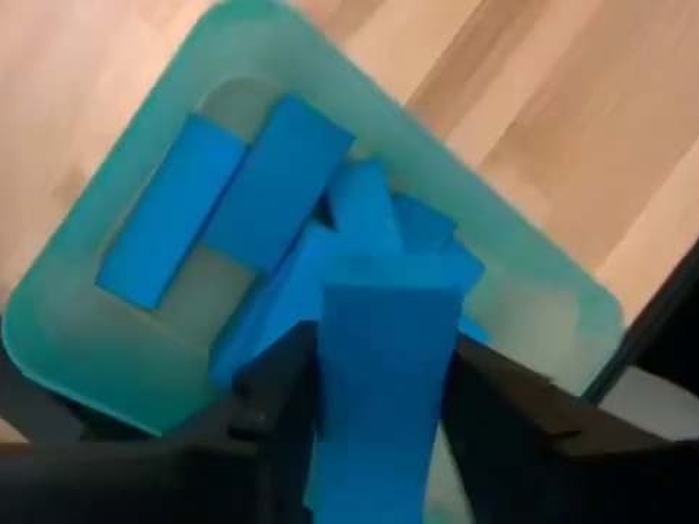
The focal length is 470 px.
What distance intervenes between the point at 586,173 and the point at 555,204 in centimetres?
2.2

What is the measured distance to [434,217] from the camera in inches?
7.91

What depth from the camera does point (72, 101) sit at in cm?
17.3

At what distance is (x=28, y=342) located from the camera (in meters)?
0.13

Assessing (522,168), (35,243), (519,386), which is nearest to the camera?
(519,386)

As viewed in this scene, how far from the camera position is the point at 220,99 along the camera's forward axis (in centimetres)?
18.5

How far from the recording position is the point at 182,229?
17.4 cm

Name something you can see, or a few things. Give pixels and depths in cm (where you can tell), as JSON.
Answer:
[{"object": "blue block", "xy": [379, 363], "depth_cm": 8.6}, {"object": "green tray", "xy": [77, 277]}]

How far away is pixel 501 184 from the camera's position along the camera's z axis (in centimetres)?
23.1

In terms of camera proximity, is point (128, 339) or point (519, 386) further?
point (128, 339)

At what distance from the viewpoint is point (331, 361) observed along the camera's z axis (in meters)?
0.09

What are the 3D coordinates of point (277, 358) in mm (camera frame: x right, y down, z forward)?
(-13, 18, 85)

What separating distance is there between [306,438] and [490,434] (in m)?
0.03

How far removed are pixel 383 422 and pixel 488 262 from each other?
160mm

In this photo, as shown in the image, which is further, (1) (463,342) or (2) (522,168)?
(2) (522,168)

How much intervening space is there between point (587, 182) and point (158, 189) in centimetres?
20.5

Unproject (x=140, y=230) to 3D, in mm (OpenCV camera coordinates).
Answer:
(-78, -12, 172)

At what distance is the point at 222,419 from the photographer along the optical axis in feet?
0.21
